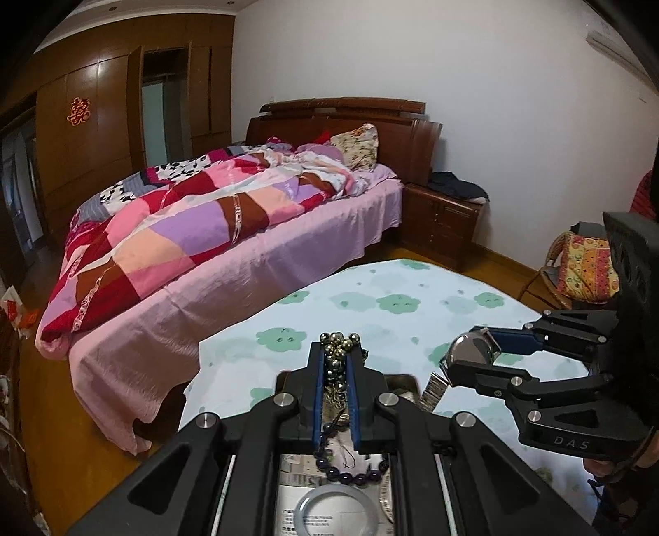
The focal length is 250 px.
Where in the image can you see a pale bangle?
(336, 507)

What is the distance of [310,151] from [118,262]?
1.279m

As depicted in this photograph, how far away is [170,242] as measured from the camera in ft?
2.115

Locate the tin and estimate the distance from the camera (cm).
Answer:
(406, 382), 24.7 cm

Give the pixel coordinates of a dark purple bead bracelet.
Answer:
[357,479]

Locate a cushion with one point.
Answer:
[585,268]

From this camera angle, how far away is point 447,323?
14.16 inches

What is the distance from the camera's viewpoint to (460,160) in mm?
1504

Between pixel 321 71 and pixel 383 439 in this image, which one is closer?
pixel 383 439

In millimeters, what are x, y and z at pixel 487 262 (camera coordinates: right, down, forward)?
(1175, -169, 1666)

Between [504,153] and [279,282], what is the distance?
1678mm

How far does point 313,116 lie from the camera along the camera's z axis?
6.089ft

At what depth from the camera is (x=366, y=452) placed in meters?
0.065

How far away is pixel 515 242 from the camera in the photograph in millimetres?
1509

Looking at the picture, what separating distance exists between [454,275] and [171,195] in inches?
40.17

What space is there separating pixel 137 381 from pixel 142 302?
24.2cm

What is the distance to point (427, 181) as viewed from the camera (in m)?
1.526

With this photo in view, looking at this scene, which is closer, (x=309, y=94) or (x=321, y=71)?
(x=321, y=71)

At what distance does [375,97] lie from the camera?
1.544m

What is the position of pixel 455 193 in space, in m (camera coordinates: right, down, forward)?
(0.782, -0.571, 1.399)

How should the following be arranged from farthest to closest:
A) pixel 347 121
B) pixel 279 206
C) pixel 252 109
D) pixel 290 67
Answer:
pixel 252 109 > pixel 290 67 > pixel 347 121 > pixel 279 206

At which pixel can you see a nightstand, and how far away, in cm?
(441, 218), 145.5 cm

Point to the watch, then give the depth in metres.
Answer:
(472, 351), 0.145 metres
